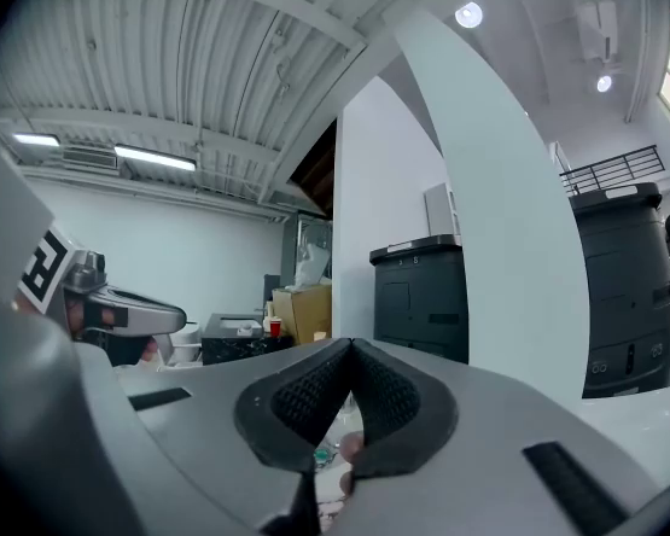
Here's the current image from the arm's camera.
camera to pixel (362, 143) distance pls
(a) 1.34 m (b) 0.78 m
Answer: a
At what distance from the camera does pixel (489, 152) appear?
(a) 0.25 m (b) 0.12 m
Answer: a
whats closer to the camera pixel (344, 242) or pixel (417, 152)
(a) pixel (344, 242) (b) pixel (417, 152)
Answer: a
